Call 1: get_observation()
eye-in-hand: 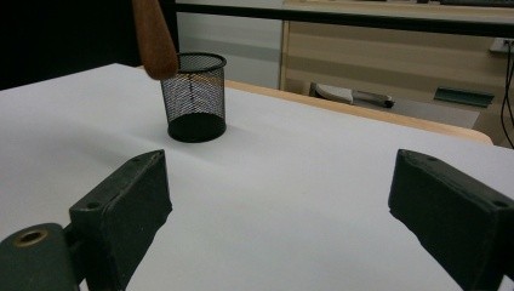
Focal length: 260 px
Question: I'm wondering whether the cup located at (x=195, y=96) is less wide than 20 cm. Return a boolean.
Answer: True

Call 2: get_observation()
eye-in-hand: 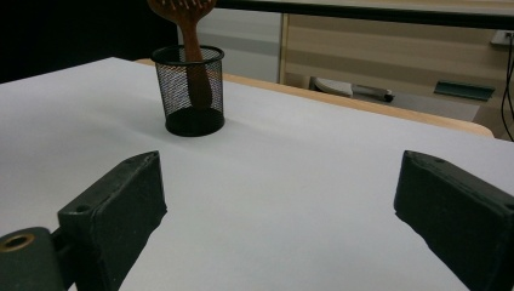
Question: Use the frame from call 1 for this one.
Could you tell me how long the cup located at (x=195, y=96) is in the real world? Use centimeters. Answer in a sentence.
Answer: I'd put the cup located at (x=195, y=96) at 12.5 cm.

